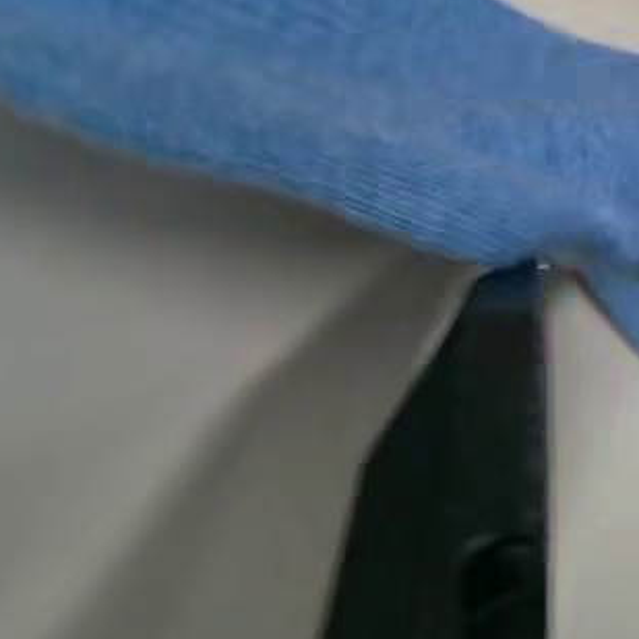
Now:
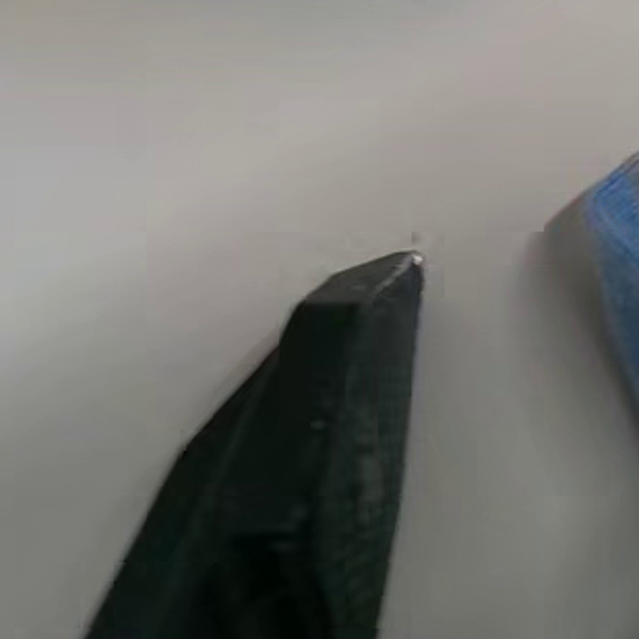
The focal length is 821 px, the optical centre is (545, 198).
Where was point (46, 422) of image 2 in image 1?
out of view
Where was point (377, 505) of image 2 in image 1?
on the gripper
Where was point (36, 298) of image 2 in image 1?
out of view
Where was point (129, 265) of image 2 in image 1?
out of view
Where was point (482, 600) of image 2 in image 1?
out of view
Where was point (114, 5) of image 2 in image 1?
out of view
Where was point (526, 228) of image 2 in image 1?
out of view
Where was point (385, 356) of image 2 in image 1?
on the gripper
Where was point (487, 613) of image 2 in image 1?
out of view
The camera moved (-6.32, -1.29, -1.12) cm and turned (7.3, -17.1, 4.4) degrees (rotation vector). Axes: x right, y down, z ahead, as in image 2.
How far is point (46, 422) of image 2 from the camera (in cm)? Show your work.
In image 1: out of view, so can't triangulate
Estimated depth ≈ 8.9 cm
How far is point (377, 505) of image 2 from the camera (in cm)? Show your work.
In image 1: it moves with the camera, so can't triangulate
Estimated depth ≈ 7.3 cm
